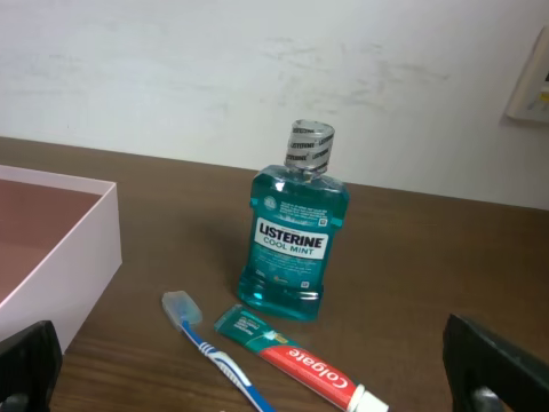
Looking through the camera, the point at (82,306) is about 0.289 meters away.
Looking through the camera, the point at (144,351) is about 0.284 meters away.
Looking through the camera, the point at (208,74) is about 0.561 meters away.
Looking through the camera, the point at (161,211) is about 0.474 meters away.
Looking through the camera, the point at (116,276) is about 0.352 meters away.
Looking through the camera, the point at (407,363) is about 0.321 meters away.
